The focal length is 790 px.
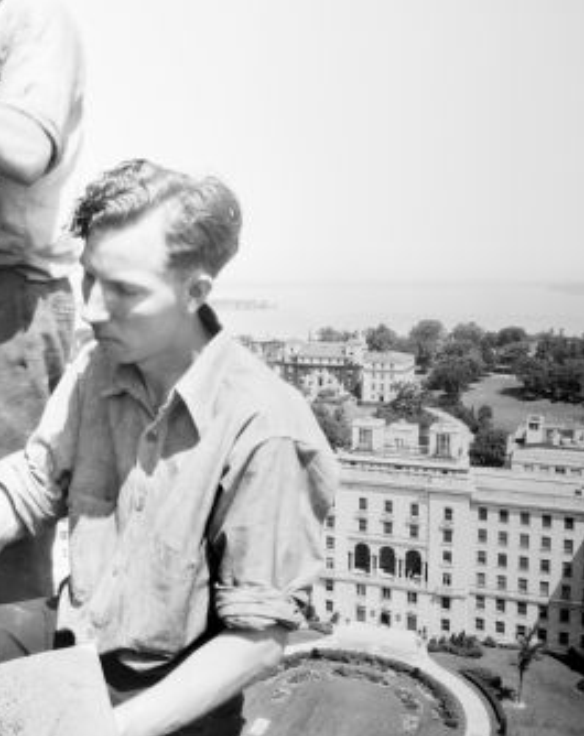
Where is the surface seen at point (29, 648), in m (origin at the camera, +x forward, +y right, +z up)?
(1.53, -0.52, -0.56)

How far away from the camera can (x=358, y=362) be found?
8.23ft

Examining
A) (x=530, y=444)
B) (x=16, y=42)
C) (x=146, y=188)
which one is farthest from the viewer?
(x=530, y=444)

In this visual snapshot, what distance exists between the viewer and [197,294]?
1.36m

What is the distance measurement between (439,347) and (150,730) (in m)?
1.56

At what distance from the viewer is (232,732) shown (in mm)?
1493

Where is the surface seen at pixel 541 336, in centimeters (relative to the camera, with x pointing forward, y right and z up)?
(237, 71, 9)

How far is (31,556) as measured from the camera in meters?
1.74

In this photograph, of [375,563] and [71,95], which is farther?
[375,563]

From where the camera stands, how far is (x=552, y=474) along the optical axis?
8.30ft

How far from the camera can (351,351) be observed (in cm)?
247

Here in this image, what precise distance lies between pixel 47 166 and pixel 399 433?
4.99ft

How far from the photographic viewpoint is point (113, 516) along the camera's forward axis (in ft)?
4.85

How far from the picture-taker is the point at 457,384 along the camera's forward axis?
2616mm

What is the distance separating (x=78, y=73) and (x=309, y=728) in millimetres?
2928

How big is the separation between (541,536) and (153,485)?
1642mm

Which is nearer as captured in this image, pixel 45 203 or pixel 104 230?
pixel 104 230

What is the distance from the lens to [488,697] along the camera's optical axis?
3239mm

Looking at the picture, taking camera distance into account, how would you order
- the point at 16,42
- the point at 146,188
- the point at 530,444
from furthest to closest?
the point at 530,444 > the point at 16,42 > the point at 146,188

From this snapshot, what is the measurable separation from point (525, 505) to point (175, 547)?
5.28 ft

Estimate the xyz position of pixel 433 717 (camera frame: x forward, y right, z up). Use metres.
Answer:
(3.35, 0.58, -1.46)

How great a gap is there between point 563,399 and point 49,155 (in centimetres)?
173
